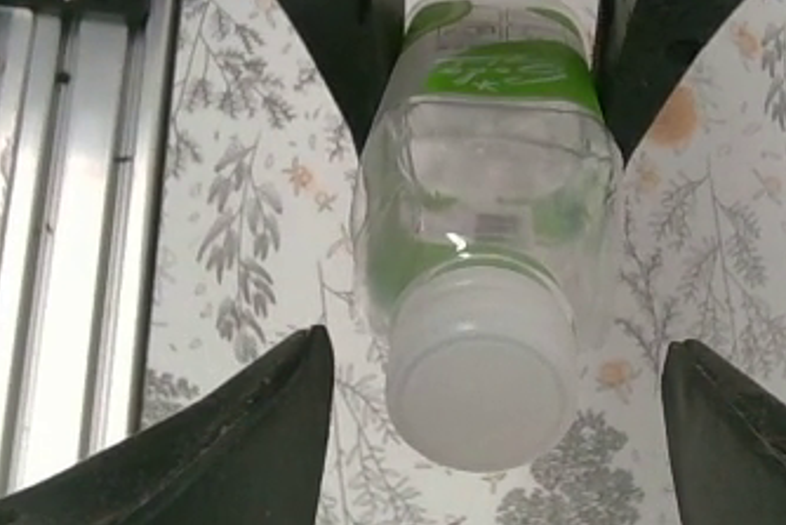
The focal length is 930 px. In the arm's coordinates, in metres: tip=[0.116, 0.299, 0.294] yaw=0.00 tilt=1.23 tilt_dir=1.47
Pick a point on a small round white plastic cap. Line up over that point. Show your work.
Small round white plastic cap: pixel (483, 370)
Where the gripper would land: (497, 357)
Offset right in the image ≈ -0.002 m
Offset up in the image ≈ -0.002 m
Image right, in the arm's axes = (cos(yaw), sin(yaw)) = (cos(0.00), sin(0.00)) = (1.000, 0.000)
Image up, in the arm's axes = (-sin(yaw), cos(yaw)) = (0.000, 1.000)
Move = offset right · image right + offset up · image up = -0.002 · (1.000, 0.000) + (-0.002) · (0.000, 1.000) = (-0.002, -0.002) m
Target = tip + move = (0.116, 0.299) + (-0.002, -0.002) = (0.114, 0.297) m
Distance to move = √((-0.002)² + (-0.002)²) = 0.003 m
Already lined up (within 0.02 m)? 0.003 < 0.02, so yes
